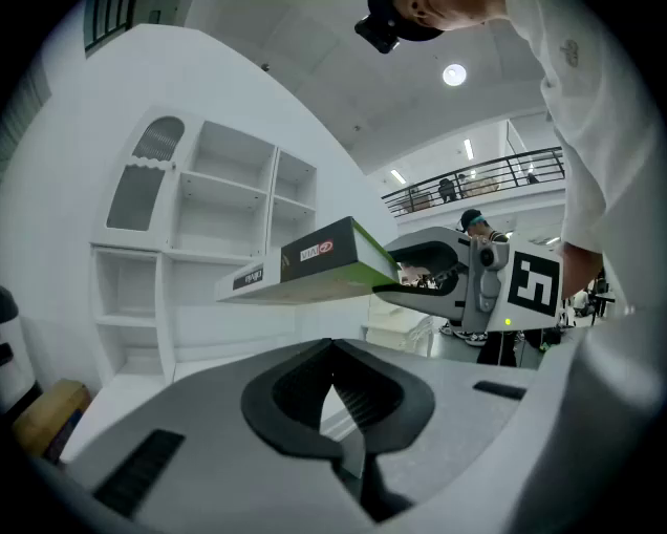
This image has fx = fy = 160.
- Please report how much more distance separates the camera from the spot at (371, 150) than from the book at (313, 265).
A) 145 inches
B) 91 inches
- A)
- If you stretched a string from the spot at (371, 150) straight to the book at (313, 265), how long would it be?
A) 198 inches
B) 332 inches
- A)
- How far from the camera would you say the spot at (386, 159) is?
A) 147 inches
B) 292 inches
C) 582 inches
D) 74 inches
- A)
